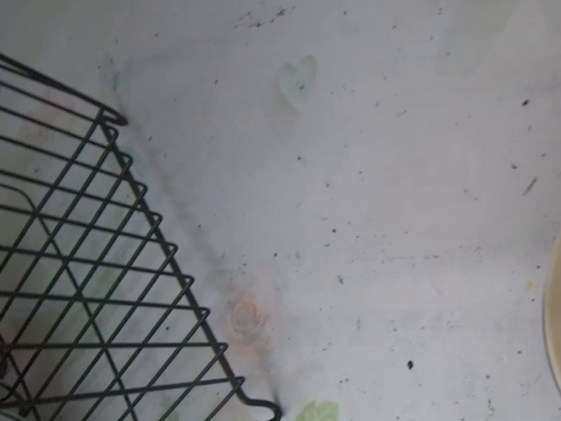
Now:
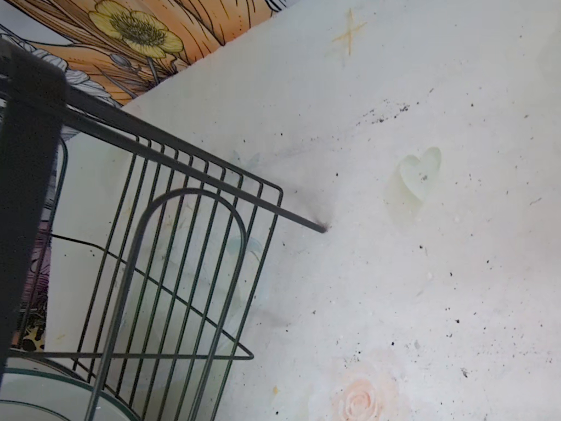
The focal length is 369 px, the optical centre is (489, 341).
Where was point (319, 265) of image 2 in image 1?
[202, 179]
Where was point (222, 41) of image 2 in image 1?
out of view
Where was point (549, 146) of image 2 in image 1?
[414, 59]
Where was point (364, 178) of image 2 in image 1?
[243, 87]
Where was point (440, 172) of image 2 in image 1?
[316, 82]
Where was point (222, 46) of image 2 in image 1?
out of view
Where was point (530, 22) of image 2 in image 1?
out of view
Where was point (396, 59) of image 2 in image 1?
out of view
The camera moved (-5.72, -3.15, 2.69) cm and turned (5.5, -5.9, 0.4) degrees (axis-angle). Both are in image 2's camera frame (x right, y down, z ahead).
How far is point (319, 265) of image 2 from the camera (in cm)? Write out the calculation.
Same point in image 1: (202, 179)
Lens distortion: small, but non-square pixels can throw off triangulation
Estimated depth ≈ 28.3 cm
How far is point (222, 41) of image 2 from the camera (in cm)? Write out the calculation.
Same point in image 1: out of view, so can't triangulate
Estimated depth ≈ 35.7 cm
